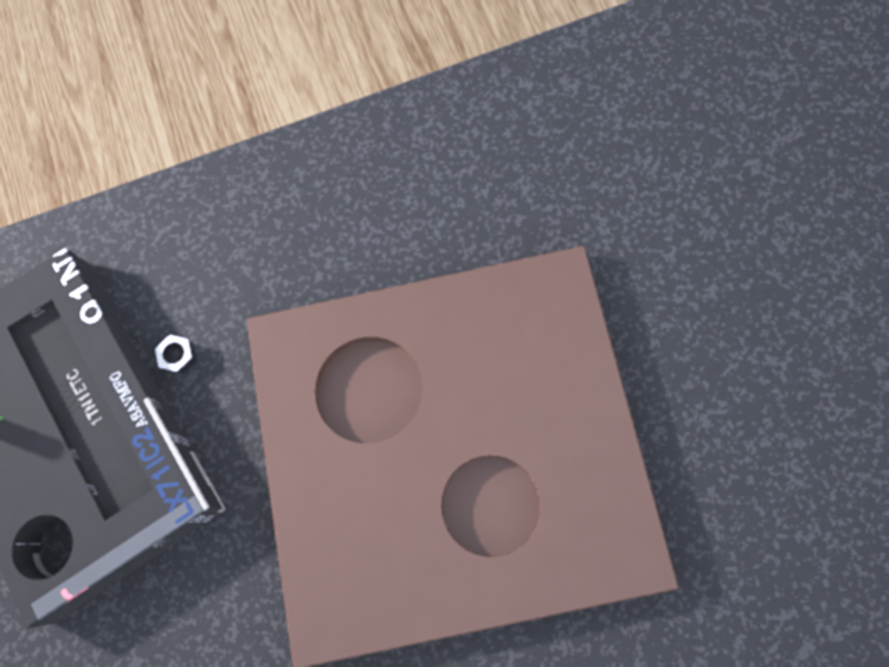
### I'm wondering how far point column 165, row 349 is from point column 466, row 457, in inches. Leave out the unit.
4.9

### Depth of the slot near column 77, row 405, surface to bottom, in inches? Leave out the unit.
0.2

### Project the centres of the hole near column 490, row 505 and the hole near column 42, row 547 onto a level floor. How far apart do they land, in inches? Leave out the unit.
6.2

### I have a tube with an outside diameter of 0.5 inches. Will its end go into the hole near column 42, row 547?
Yes.

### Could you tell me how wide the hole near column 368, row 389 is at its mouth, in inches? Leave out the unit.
1.6

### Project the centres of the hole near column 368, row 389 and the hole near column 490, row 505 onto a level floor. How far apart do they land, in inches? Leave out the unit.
2.4

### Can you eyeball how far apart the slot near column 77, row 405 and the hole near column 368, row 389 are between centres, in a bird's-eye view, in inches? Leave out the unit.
4.2

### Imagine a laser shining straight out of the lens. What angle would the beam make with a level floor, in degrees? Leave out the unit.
74

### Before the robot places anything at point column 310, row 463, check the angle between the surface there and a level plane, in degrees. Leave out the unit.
0

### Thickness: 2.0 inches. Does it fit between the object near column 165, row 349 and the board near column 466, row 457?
No.

